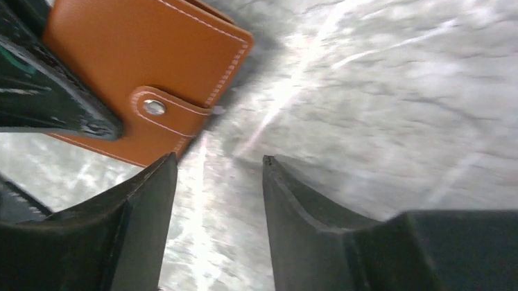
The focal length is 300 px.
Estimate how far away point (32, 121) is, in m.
0.148
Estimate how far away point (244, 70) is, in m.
0.156
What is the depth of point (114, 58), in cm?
13.3
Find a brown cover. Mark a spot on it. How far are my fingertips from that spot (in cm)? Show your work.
Where the fingertips would meet: pixel (217, 161), depth ≈ 14.9 cm
Brown cover: pixel (143, 41), depth ≈ 12.7 cm
Ahead = object depth - fingertip depth = 12.7 - 14.9 = -2.2 cm
Right of the fingertips ≈ -3.1 cm
Down from the fingertips ≈ -5.3 cm
Straight-line distance = √(ahead² + right² + down²) = √((-2.2)² + (-3.1)² + (-5.3)²) = 6.5 cm
